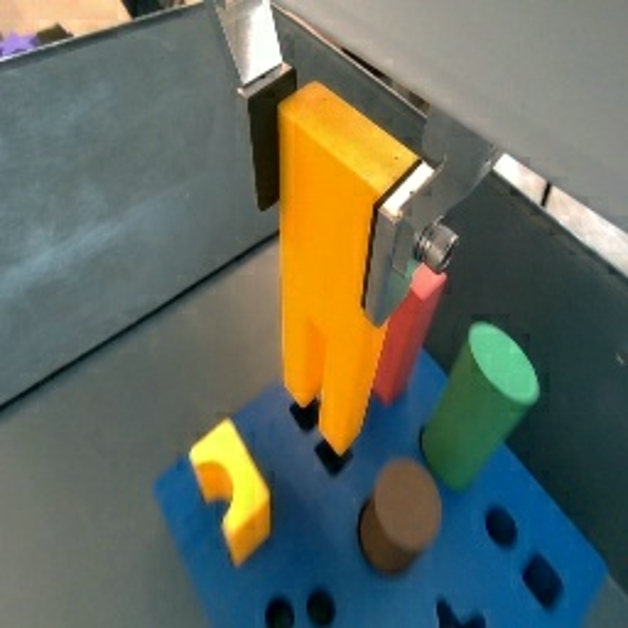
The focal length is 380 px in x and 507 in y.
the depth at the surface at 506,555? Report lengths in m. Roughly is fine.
0.26 meters from the camera.

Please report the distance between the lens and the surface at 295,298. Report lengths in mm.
Roughly 186 millimeters from the viewpoint.

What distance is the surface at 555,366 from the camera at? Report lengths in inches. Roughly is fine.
I'd estimate 12 inches.

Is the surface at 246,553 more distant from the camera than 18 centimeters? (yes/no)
yes

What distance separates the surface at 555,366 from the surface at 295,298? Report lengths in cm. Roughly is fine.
Somewhere around 24 centimeters.

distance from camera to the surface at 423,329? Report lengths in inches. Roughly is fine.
Roughly 11 inches from the viewpoint.

